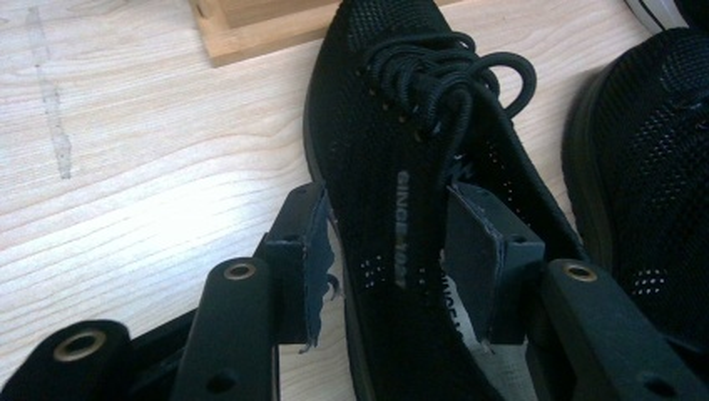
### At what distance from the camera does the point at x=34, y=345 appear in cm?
17.5 cm

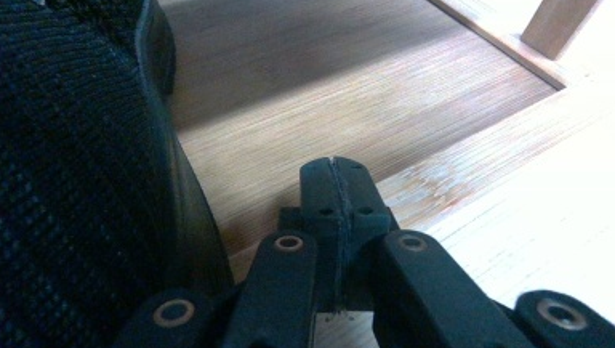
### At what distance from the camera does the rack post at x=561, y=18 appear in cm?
15.3 cm

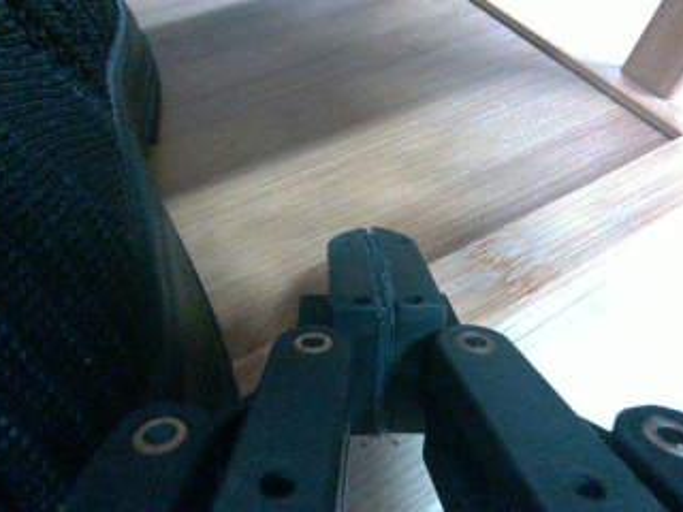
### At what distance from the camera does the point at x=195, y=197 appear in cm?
13.6 cm

